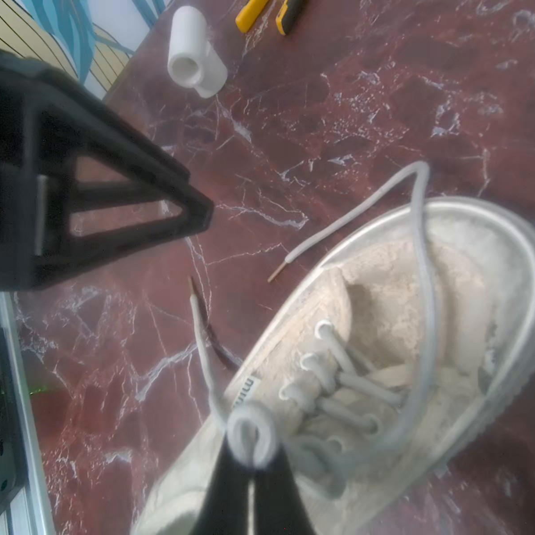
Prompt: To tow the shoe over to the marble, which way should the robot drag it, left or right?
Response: Right.

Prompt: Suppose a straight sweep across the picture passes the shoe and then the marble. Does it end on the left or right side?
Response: Right.

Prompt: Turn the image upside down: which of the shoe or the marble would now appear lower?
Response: The marble.

